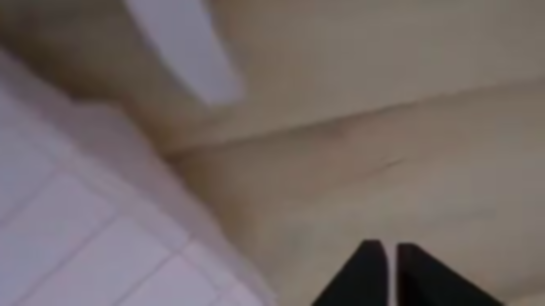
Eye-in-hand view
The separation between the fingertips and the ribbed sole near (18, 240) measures 16.1 cm.
